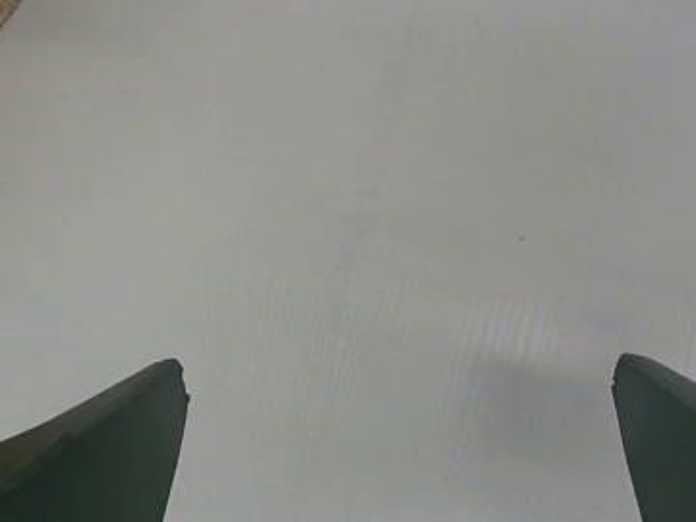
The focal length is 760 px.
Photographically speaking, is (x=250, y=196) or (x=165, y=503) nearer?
(x=165, y=503)

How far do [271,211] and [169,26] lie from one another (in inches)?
5.31

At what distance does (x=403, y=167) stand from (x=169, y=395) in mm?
275

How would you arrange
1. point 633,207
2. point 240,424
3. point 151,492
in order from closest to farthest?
point 151,492 → point 633,207 → point 240,424

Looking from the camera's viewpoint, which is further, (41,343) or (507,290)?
(41,343)

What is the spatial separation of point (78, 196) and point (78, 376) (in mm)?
106

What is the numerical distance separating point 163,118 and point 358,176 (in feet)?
0.417

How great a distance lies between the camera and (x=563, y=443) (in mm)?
355

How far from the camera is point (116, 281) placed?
446mm

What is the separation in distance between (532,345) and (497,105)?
12.5cm

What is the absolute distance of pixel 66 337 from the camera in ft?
1.479

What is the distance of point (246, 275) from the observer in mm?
420

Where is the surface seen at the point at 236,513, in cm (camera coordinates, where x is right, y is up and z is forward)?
(-5.9, -13.5, 40.3)

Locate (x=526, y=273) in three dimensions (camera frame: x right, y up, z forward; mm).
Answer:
(89, -6, 372)

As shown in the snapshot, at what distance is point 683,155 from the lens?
0.356m

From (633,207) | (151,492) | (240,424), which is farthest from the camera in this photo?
(240,424)

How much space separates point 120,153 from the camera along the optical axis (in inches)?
18.01

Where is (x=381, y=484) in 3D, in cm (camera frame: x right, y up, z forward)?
(1.7, -11.4, 38.0)

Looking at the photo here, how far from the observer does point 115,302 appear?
444 mm

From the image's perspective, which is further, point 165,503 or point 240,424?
point 240,424

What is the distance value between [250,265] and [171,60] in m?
0.135

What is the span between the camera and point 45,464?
0.315 feet

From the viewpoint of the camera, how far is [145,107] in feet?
1.497
